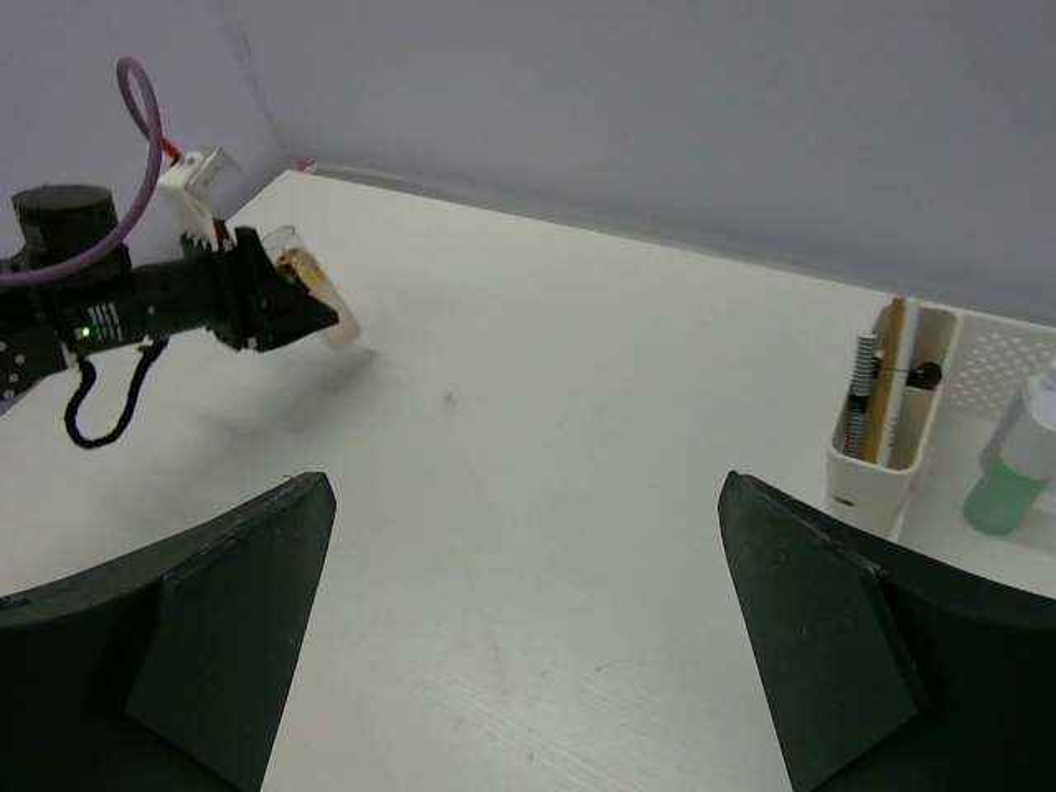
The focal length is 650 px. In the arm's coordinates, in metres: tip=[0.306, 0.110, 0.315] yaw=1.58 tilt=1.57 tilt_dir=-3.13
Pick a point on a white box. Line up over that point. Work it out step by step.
White box: pixel (883, 479)
Where the gripper would land: (627, 769)
Offset right in the image: about 0.153 m
Offset up in the image: about 0.104 m
Image right, in the arm's axes = (cos(yaw), sin(yaw)) = (cos(1.58), sin(1.58)) = (-0.009, 1.000)
Image up, in the arm's axes = (-sin(yaw), cos(yaw)) = (-1.000, -0.009)
Move = offset right * image right + offset up * image up = 0.153 * (-0.009, 1.000) + 0.104 * (-1.000, -0.009) = (-0.105, 0.152) m
New position = tip + move = (0.306, 0.110) + (-0.105, 0.152) = (0.201, 0.262) m
Distance to move = sqrt((-0.105)^2 + 0.152^2) = 0.185 m
Lined up before the move (within 0.02 m)? 0.185 >= 0.02, so no
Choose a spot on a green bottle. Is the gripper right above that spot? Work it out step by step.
Green bottle: pixel (1004, 490)
Where the gripper would land: (627, 769)
Offset right in the image: about 0.249 m
Offset up in the image: about 0.134 m
Image right, in the arm's axes = (cos(yaw), sin(yaw)) = (cos(1.58), sin(1.58)) = (-0.009, 1.000)
Image up, in the arm's axes = (-sin(yaw), cos(yaw)) = (-1.000, -0.009)
Move = offset right * image right + offset up * image up = 0.249 * (-0.009, 1.000) + 0.134 * (-1.000, -0.009) = (-0.136, 0.248) m
New position = tip + move = (0.306, 0.110) + (-0.136, 0.248) = (0.170, 0.358) m
Distance to move = sqrt((-0.136)^2 + 0.248^2) = 0.283 m
Lined up (within 0.02 m)? 0.283 >= 0.02, so no
